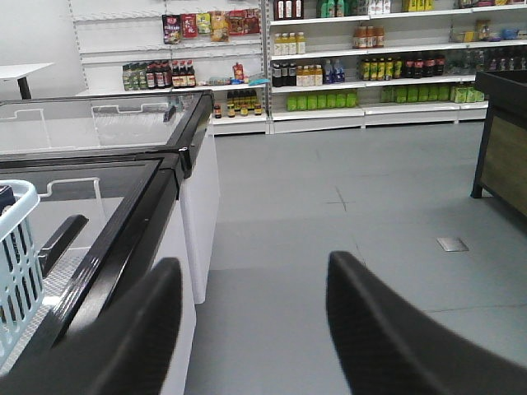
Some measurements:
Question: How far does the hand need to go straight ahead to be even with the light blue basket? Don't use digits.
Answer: Twenty-seven centimetres.

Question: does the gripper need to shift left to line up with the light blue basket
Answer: Yes.

